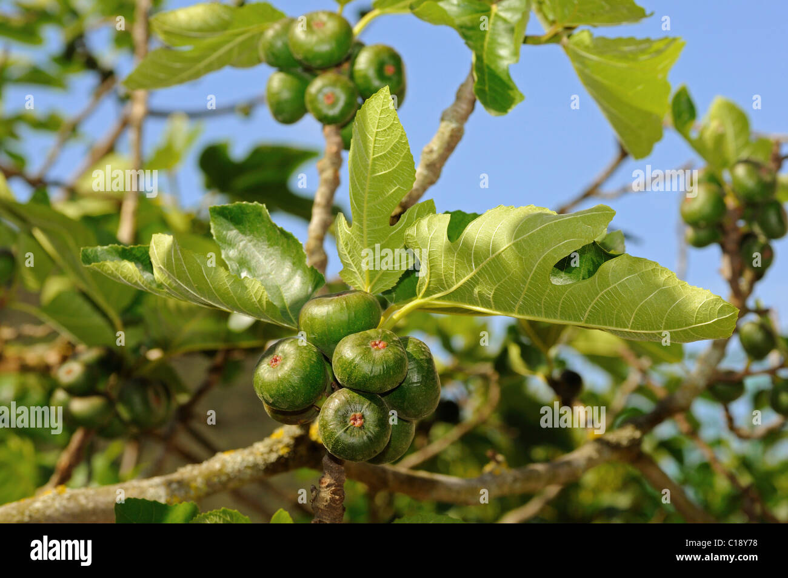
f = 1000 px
The cluster of figs at x=350, y=378 is approximately 8.0 centimeters in width.
The real-world width of the twig at x=440, y=145 is close to 1.5 centimeters.
Looking at the unripe fig at x=416, y=383 and the twig at x=440, y=145, the camera sits closer to the unripe fig.
The 3D distance between the cluster of figs at x=350, y=378 and the unripe fig at x=416, y=383 comes to 3.8 centimeters.
The cluster of figs at x=350, y=378 sits 47.3 centimeters from the camera.
